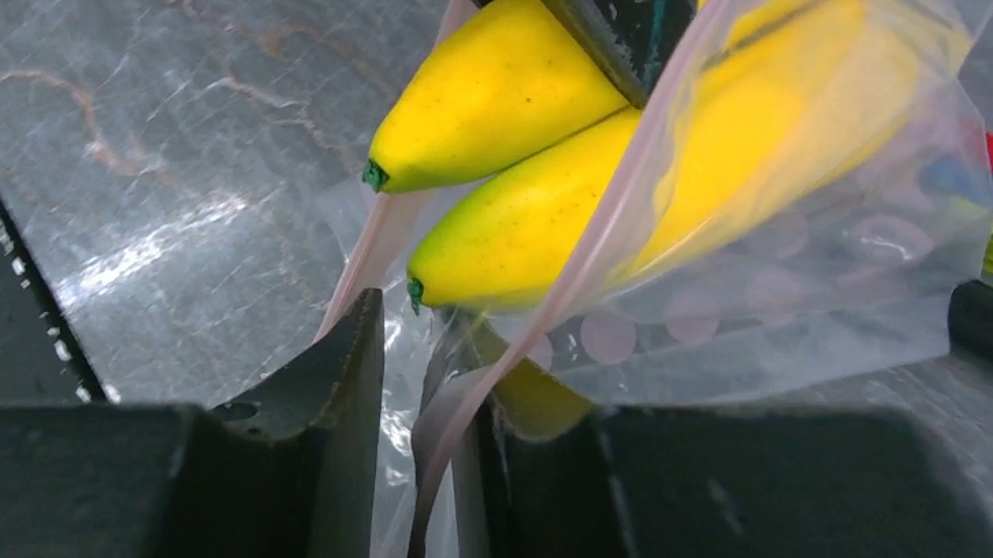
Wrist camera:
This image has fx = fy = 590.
Question: Is the banana at (789, 107) down or up from the bag at (748, 287) as it appears in the image?
Answer: up

Question: Left or right: which lateral move takes the gripper toward the bag at (748, 287)?
Answer: right

Question: If the gripper were moved to the right, would it end up farther from the banana at (789, 107)?
Answer: no

Question: Is a 4 centimetres forward movement of the gripper going to undershoot the bag at (748, 287) with the fingertips?
Answer: yes

